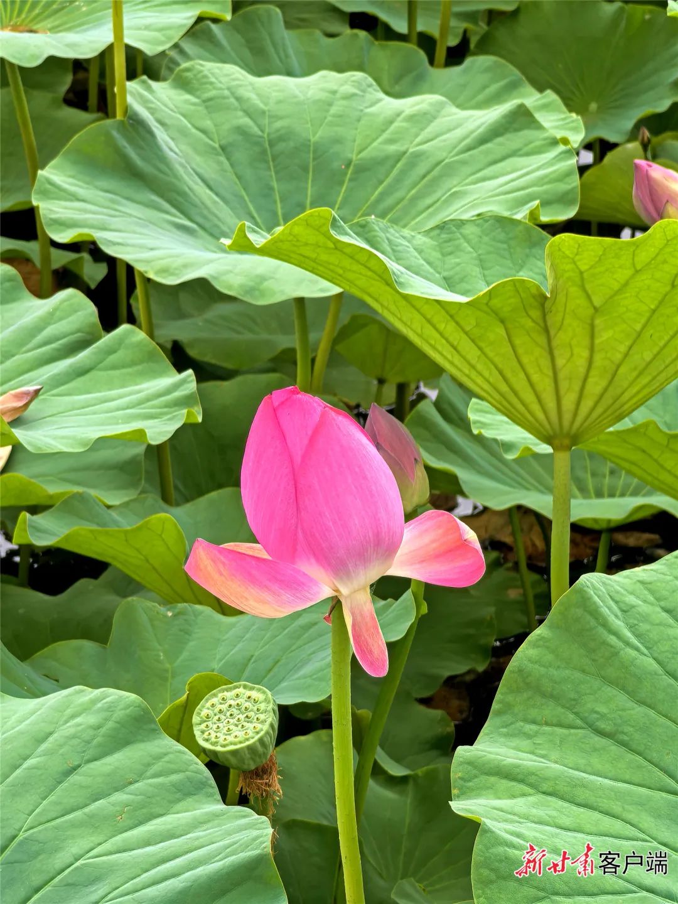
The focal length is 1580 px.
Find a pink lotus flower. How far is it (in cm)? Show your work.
Location: (326, 525)
Edge pixels: (242, 468), (468, 585)
Span in pixels = sqrt((468 - 242)^2 + (585 - 468)^2) = 254 px
Actual span: about 17.8 cm
Distance = focal length * actual span / span in pixels = 1580 * 17.8 / 254 = 110.7 cm
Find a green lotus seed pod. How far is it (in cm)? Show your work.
Location: (237, 726)
Edge pixels: (234, 768), (242, 681)
Span in pixels = sqrt((242 - 234)^2 + (768 - 681)^2) = 87 px
Actual span: about 7.2 cm
Distance = focal length * actual span / span in pixels = 1580 * 7.2 / 87 = 130.8 cm
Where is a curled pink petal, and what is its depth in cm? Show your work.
Location: (346, 505)
Edge pixels: (335, 410), (351, 592)
Span in pixels = sqrt((351 - 335)^2 + (592 - 410)^2) = 183 px
Actual span: about 12.8 cm
Distance = focal length * actual span / span in pixels = 1580 * 12.8 / 183 = 110.5 cm
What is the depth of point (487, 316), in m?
1.351
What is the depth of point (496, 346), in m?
1.384
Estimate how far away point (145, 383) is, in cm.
188.8
